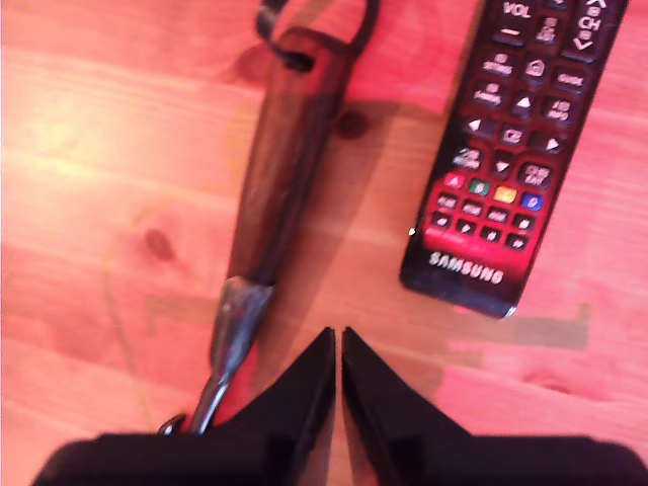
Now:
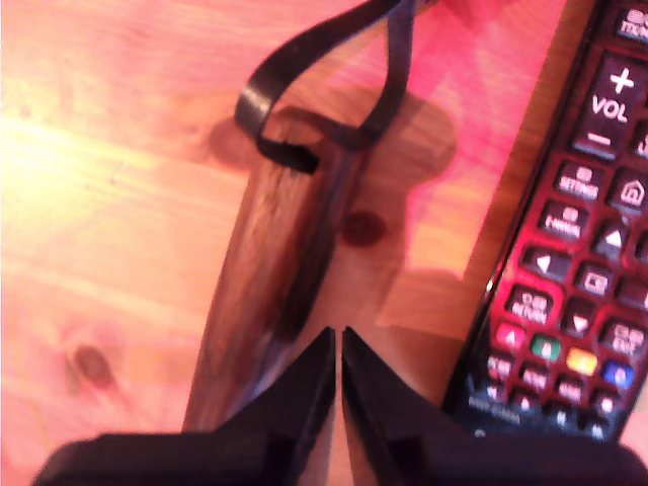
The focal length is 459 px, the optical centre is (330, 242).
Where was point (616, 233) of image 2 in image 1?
[525, 98]
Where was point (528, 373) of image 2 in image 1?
[467, 206]
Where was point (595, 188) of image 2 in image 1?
[510, 68]
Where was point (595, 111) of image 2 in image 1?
[507, 12]
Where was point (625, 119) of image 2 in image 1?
[529, 16]
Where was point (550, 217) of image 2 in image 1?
[478, 91]
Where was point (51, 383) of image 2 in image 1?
[127, 259]
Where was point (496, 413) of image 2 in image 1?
[446, 238]
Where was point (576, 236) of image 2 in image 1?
[498, 103]
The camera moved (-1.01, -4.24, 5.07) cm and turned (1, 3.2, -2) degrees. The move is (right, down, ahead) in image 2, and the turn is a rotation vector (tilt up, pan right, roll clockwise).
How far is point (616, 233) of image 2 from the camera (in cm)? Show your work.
Same point in image 1: (525, 98)
Lens distortion: small
Without the rotation = (525, 98) rotated by (-1, -3.2, 2) degrees = (499, 116)
Parallax in x = 499 - 616 = -117 px
Pixels from centre = 499 - 330 = 169 px
Depth = (focal length * move right - pixels from centre * move ahead) / parallax = (459 * (-1.01) - 169 * 5.07) / (-117) = (-463.59 - 856.83) / (-117) = -1320.42 / (-117) = 11.3 cm
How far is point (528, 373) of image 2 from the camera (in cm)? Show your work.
Same point in image 1: (467, 206)
Lens distortion: small
Without the rotation = (467, 206) rotated by (-1, -3.2, 2) degrees = (440, 219)
Parallax in y = 219 - 373 = -154 px
Pixels from centre = 219 - 242 = -23 px
Depth = (focal length * move down - pixels from centre * move ahead) / parallax = (459 * (-4.24) - (-23) * 5.07) / (-154) = (-1946.16 - (-116.61)) / (-154) = -1829.55 / (-154) = 11.9 cm
